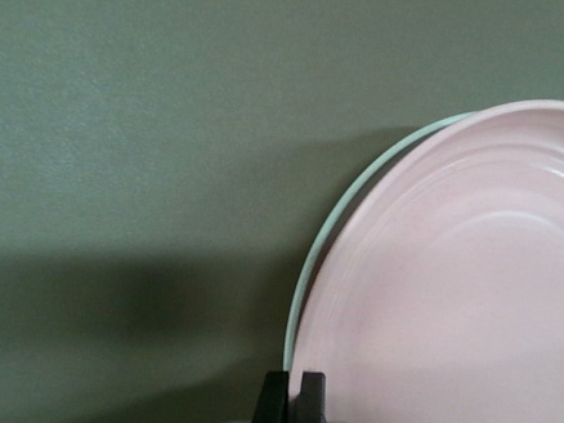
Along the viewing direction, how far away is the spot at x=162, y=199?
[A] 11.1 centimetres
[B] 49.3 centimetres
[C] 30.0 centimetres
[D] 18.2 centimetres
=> D
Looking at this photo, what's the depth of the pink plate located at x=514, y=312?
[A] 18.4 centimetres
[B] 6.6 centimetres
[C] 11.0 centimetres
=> A
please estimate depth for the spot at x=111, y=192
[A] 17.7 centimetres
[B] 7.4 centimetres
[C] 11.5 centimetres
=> A
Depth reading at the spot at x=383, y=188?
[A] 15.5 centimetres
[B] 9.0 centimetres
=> A
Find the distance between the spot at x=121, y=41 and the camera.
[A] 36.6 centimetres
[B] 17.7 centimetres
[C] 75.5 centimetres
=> B
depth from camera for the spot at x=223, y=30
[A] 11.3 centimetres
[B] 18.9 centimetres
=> B
